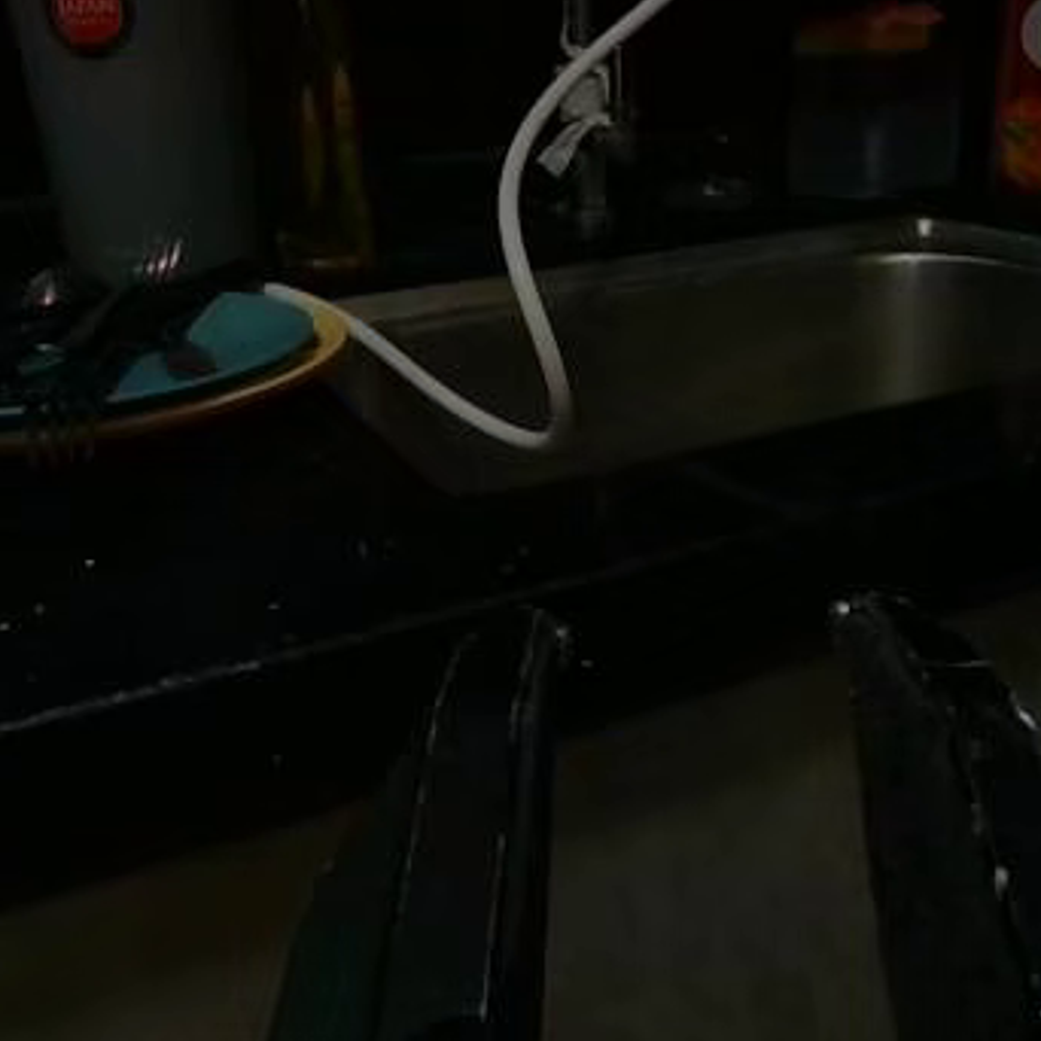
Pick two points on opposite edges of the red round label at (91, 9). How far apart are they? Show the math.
Physical size ≈ 4.0 cm
Opposite edges: (47, 9), (129, 9)
Apparent size = 129 − 47 = 82 px
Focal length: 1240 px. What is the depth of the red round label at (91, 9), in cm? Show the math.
Depth = focal length × physical size ÷ apparent size = 1240 × 4.0 ÷ 82 = 60.5 cm
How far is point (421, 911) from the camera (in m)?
0.072
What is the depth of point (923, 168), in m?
0.952
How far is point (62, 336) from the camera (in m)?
0.491
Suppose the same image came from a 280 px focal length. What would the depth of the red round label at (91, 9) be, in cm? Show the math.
Depth = focal length × physical size ÷ apparent size = 280 × 4.0 ÷ 82 = 13.7 cm
